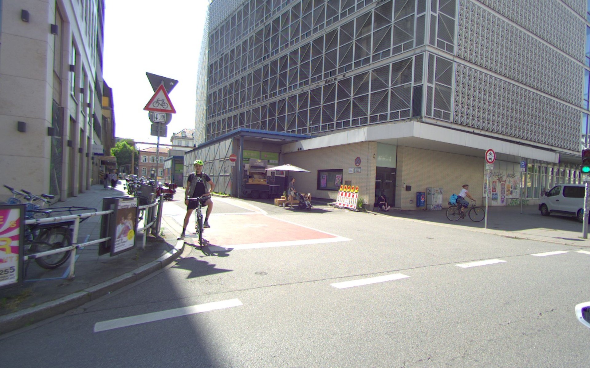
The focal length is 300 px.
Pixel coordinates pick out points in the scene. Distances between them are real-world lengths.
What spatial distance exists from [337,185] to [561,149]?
944 inches

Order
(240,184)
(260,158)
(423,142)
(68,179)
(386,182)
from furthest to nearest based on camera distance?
(240,184) > (260,158) > (386,182) > (423,142) > (68,179)

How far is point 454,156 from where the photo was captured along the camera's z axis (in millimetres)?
21726

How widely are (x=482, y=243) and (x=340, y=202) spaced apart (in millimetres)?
10713

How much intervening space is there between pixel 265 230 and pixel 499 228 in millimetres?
9070

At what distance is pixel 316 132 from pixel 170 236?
768 inches

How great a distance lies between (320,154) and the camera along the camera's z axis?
21.8 m

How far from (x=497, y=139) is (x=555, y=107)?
44.8ft

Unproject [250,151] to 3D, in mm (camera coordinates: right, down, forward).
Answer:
(-3883, -2818, 25403)

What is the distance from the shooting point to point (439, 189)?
20.4m

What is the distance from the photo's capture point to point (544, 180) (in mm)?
29477

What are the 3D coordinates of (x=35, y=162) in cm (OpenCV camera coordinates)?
(-832, -73, 963)

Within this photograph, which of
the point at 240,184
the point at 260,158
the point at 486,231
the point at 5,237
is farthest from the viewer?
the point at 240,184

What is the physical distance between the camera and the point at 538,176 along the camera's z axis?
29086 millimetres

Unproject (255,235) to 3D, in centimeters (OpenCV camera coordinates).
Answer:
(-115, 132, 838)

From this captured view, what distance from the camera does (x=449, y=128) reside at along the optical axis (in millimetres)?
16953

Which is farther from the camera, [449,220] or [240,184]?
[240,184]

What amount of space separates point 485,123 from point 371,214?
1326 centimetres

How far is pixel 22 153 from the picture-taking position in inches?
372

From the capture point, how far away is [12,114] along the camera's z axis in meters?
9.31

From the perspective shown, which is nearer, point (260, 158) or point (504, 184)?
point (260, 158)

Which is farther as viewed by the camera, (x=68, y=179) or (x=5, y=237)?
(x=68, y=179)

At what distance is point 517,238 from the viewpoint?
9.75 metres
